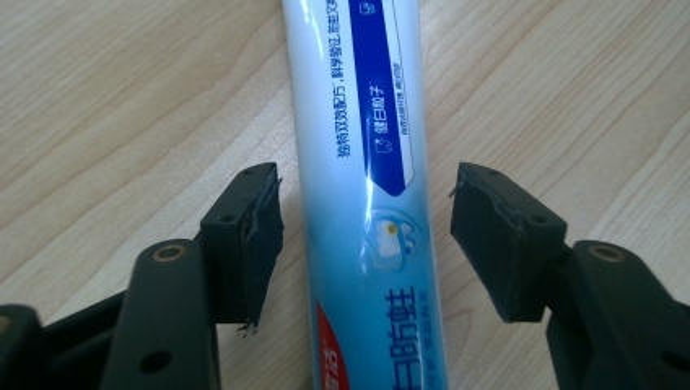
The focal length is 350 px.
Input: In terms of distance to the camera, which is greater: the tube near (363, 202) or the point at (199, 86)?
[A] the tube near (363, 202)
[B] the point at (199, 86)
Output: B
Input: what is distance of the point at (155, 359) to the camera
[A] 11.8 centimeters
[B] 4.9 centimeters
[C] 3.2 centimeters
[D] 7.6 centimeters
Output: B
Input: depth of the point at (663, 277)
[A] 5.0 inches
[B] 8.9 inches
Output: A
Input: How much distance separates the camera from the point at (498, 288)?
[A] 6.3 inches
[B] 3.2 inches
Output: B
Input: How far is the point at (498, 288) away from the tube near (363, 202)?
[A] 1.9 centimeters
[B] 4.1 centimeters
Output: B
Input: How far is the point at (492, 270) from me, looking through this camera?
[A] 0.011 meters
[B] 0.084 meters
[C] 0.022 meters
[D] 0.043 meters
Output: B
